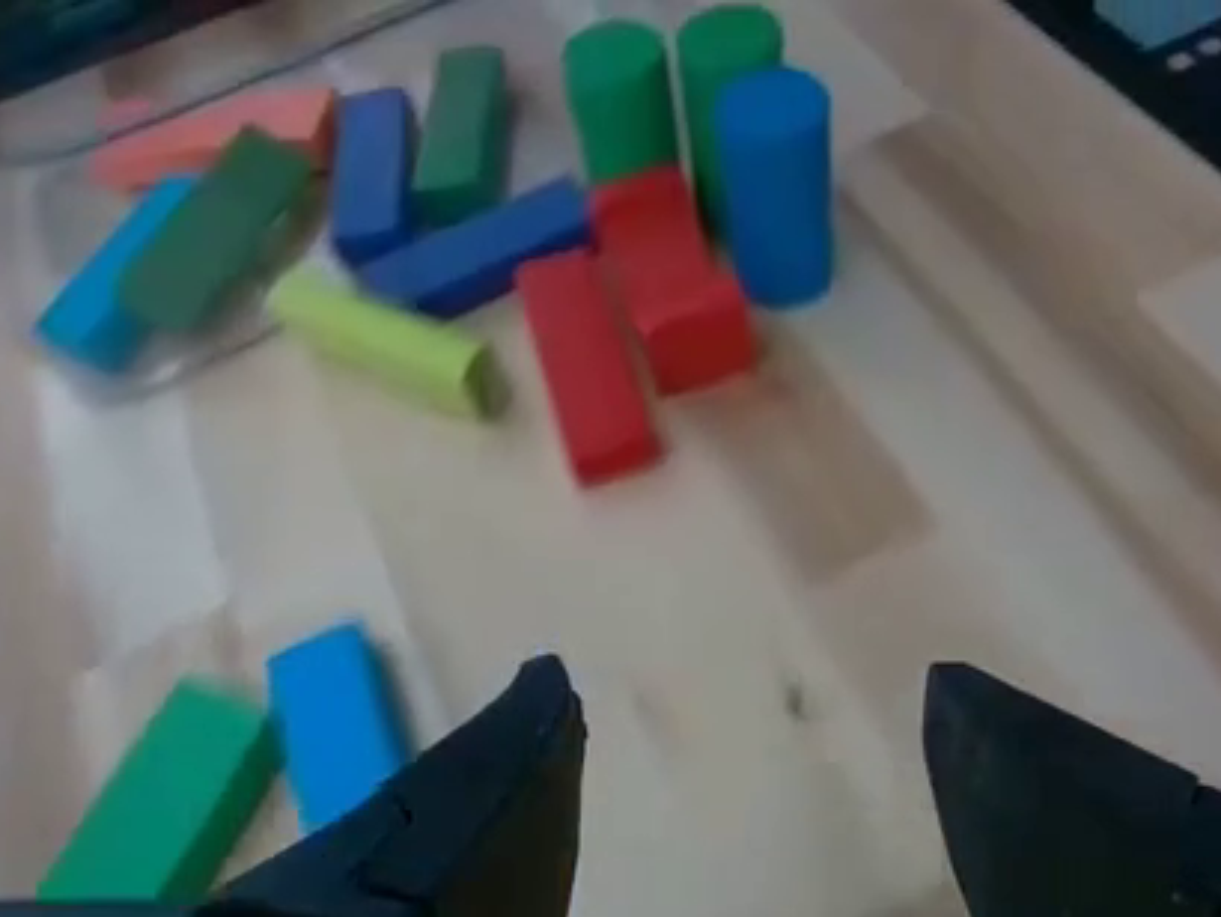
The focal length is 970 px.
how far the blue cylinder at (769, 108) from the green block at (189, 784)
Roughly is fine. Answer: 0.22 meters.
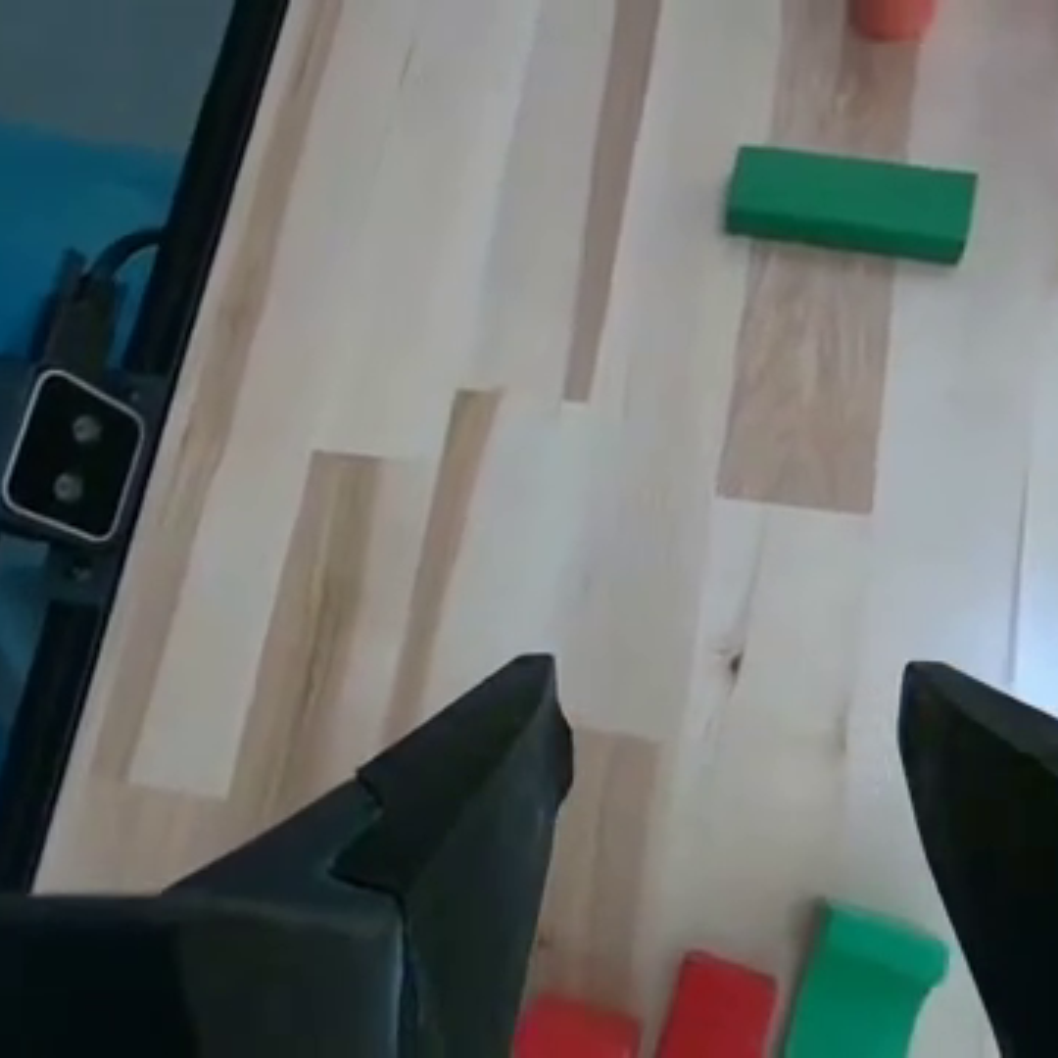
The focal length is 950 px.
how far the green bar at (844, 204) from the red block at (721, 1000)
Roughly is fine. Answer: 0.23 meters.
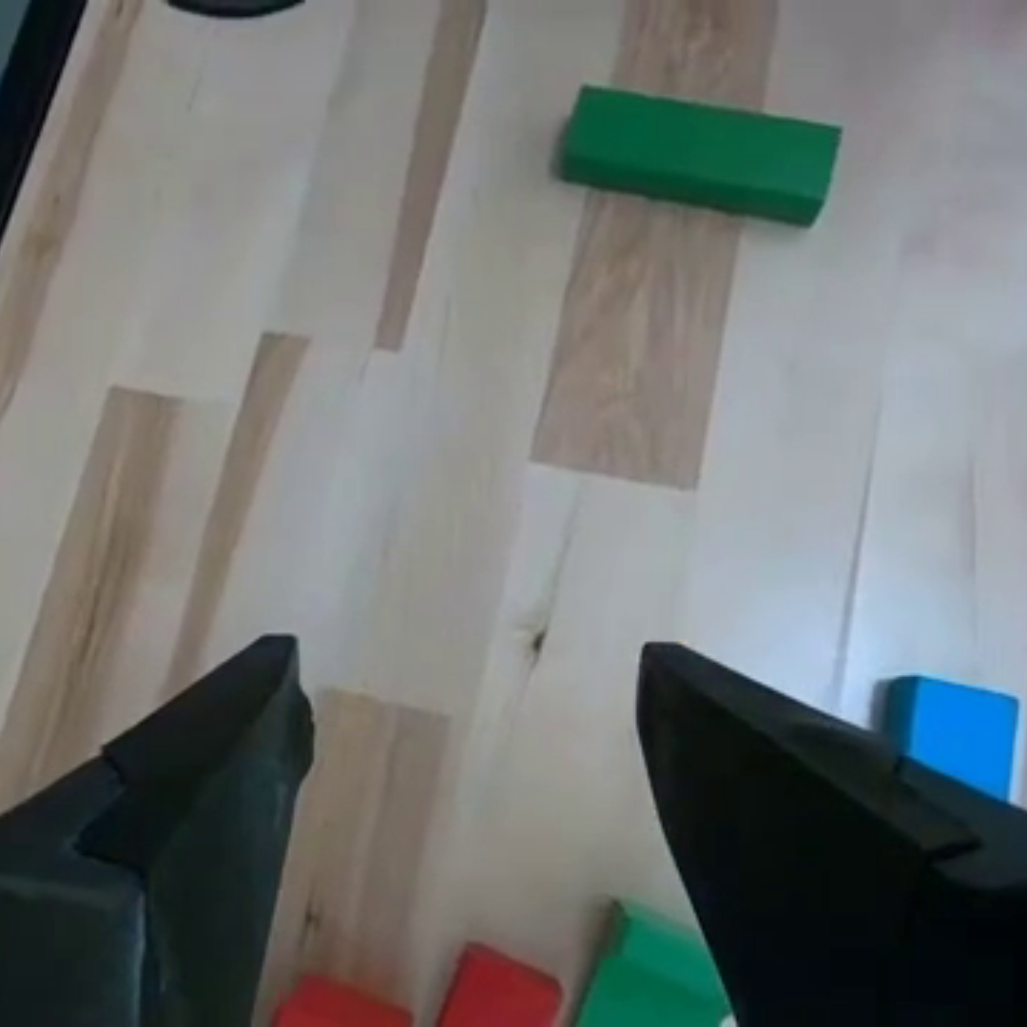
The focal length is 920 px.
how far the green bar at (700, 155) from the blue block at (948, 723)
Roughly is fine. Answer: 0.16 meters.
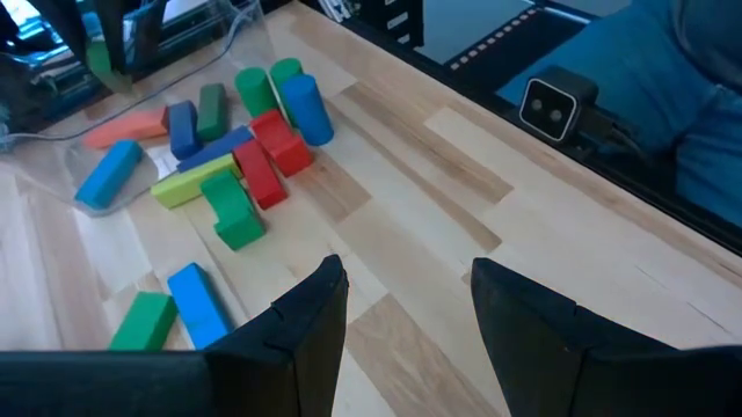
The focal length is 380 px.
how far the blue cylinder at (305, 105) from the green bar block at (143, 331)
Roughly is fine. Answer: 0.21 meters.
